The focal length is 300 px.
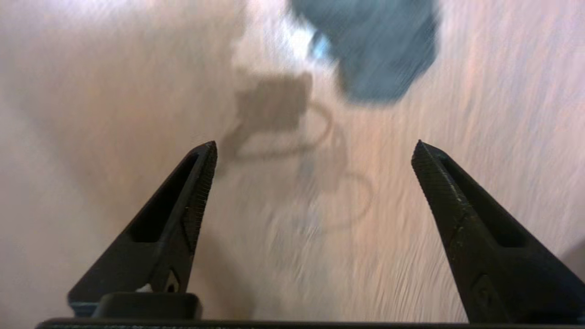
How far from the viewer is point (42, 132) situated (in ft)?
0.936

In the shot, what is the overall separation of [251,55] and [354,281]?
0.315 metres

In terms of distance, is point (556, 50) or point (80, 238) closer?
point (556, 50)

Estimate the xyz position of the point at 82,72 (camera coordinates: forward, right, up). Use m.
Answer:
(0.264, -0.187, 0.081)

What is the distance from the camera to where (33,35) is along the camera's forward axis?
0.819 ft

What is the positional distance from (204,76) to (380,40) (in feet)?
0.525

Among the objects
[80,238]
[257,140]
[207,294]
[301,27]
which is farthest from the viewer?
[207,294]

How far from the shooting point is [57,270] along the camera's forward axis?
1.181ft

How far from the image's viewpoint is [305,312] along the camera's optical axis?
16.37 inches

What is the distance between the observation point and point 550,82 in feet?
0.976

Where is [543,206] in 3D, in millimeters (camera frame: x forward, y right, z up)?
(365, 326, -57)

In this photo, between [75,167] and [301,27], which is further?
[75,167]

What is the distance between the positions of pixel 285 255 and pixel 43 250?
0.289 metres

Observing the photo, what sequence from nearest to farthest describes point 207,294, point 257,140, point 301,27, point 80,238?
point 301,27 < point 257,140 < point 80,238 < point 207,294

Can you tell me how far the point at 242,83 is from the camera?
27.6cm

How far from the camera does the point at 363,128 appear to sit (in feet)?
0.990

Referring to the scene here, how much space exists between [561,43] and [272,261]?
15.34 inches

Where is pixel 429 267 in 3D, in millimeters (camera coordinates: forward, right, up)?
(395, 192, -145)

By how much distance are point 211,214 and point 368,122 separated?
201mm

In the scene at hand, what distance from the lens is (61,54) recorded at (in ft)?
0.843

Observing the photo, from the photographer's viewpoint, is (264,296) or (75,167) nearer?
(75,167)

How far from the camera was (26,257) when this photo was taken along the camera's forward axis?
0.349 m

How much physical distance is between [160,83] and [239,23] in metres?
0.091
